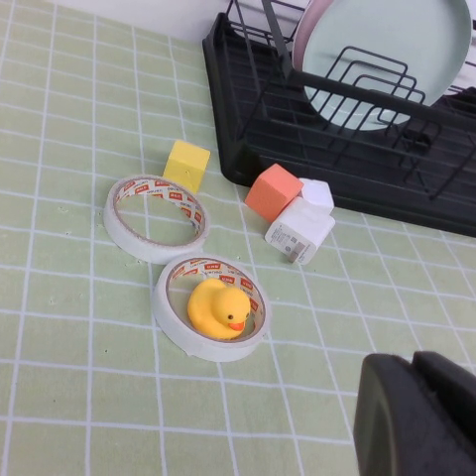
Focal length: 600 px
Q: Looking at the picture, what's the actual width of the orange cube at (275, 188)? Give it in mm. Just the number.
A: 48
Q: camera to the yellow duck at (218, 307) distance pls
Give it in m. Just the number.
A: 0.445
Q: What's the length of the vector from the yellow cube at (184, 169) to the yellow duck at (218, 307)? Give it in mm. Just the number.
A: 155
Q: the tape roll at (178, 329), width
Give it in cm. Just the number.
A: 9.0
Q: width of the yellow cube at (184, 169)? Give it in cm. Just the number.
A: 3.3
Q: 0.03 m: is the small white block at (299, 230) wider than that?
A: Yep.
